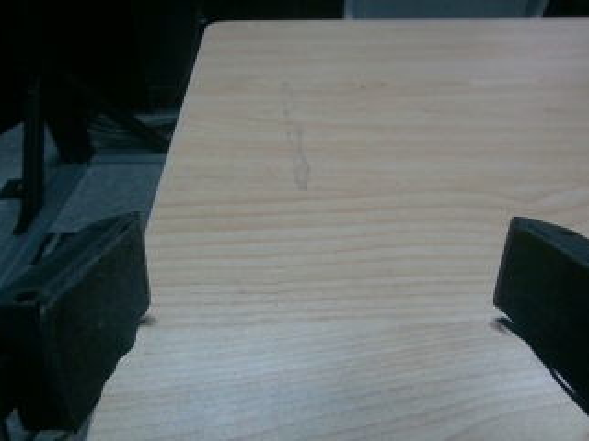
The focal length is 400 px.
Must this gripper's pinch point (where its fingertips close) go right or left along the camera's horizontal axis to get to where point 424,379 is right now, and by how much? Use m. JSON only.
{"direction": "right", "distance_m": 0.038}

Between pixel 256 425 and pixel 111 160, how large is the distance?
1419 mm

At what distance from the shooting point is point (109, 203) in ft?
3.917

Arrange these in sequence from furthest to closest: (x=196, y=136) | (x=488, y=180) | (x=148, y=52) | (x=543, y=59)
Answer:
(x=148, y=52) → (x=543, y=59) → (x=196, y=136) → (x=488, y=180)

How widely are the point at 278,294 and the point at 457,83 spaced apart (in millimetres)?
270

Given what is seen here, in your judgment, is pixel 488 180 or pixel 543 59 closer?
pixel 488 180

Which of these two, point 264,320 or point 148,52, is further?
point 148,52

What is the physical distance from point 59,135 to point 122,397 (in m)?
1.405

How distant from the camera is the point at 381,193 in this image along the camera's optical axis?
0.221 meters

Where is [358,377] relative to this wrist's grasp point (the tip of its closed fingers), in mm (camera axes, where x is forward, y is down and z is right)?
(26, 48, 15)

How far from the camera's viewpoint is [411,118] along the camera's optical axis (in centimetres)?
29.0

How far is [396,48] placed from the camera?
0.410 m

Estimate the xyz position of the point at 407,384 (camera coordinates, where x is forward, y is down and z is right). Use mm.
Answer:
(139, 57, 39)

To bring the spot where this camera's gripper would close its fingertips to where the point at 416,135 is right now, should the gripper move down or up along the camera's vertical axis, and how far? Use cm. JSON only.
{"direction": "up", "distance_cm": 6.5}

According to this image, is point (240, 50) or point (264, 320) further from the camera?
point (240, 50)

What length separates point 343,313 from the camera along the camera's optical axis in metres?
0.160

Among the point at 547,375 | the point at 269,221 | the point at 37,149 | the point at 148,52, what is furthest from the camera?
the point at 148,52

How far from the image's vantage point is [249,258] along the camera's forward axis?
0.183 metres

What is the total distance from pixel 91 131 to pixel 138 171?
291mm

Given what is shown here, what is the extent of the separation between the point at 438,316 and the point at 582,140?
0.649 feet

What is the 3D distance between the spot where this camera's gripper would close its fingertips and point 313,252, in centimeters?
7.3

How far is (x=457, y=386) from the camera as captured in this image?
0.138 meters

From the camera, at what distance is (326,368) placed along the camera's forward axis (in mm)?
143

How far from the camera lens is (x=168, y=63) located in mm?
1488

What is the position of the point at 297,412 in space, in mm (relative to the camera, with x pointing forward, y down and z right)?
(131, 63, 1)

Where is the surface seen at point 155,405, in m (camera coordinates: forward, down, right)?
(0.131, 0.062, -0.046)

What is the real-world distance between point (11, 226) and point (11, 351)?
4.235 feet
